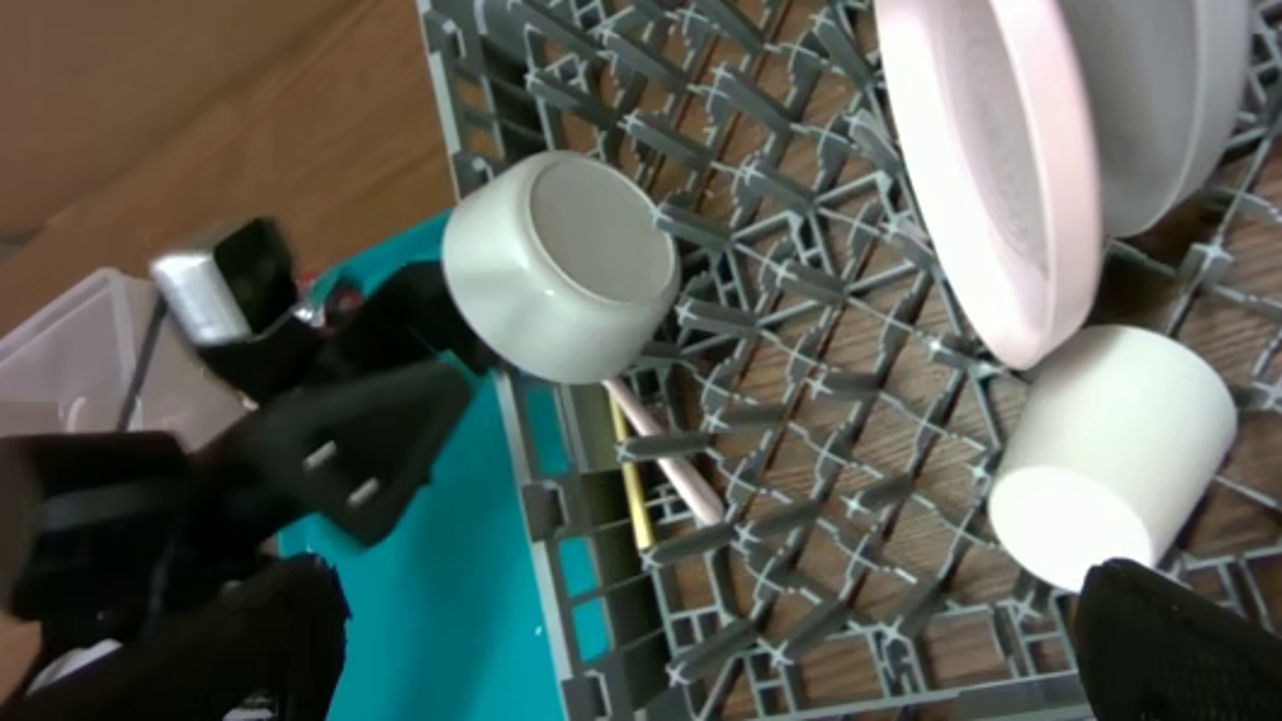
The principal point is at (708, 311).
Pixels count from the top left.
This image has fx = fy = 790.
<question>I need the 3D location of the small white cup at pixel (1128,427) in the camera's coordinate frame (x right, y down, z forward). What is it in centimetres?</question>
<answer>[14.8, 4.1, 27.5]</answer>
